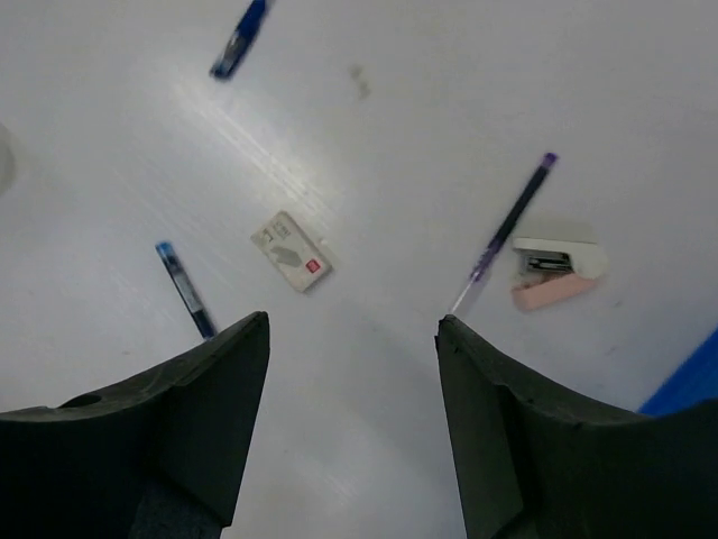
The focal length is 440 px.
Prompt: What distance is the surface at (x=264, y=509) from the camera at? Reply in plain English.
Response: Looks like 0.348 metres.

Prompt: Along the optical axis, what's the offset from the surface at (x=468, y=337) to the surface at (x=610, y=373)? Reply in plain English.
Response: 0.226 metres behind.

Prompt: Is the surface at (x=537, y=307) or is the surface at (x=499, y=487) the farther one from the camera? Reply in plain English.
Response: The surface at (x=537, y=307), it's more distant.

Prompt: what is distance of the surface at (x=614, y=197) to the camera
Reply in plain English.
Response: It's 0.336 metres away.

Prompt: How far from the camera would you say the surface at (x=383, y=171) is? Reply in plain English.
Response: It's 0.333 metres away.

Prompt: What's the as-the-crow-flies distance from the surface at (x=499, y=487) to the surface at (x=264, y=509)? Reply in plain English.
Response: Approximately 0.329 metres.

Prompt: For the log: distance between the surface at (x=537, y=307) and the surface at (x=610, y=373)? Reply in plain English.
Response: Approximately 0.080 metres.

